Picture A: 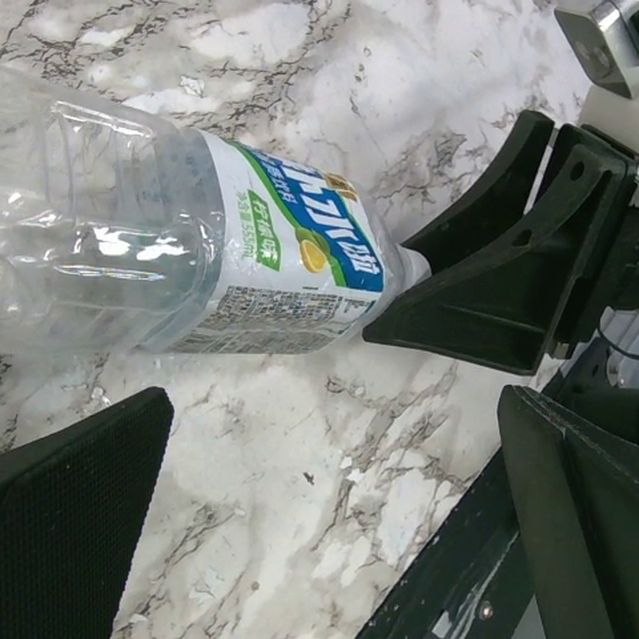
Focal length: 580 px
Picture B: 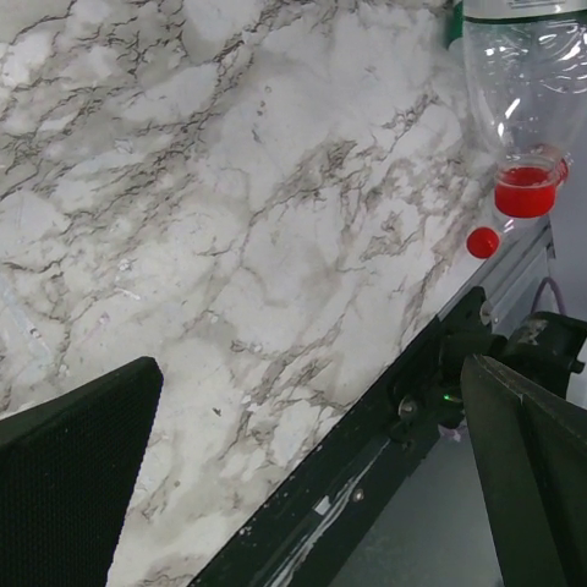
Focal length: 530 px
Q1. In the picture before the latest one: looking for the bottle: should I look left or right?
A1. left

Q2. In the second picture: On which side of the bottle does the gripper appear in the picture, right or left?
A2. left

